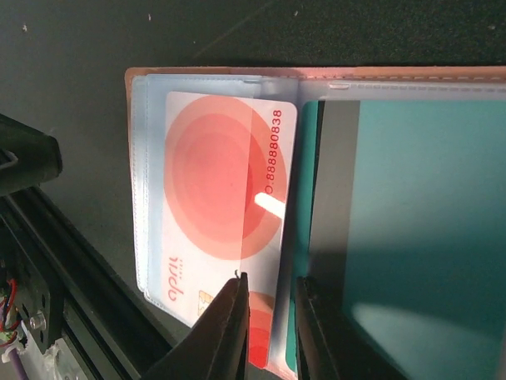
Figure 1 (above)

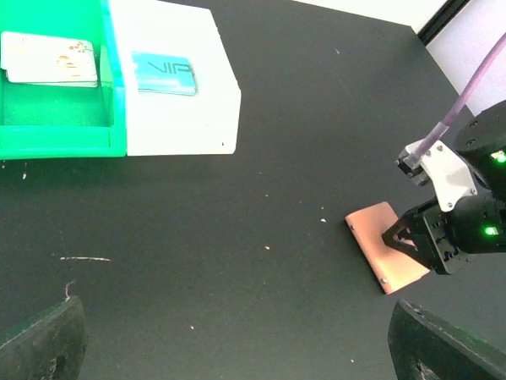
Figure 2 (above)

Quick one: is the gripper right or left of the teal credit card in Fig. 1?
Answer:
Left
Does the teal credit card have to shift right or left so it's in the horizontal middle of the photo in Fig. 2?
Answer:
Right
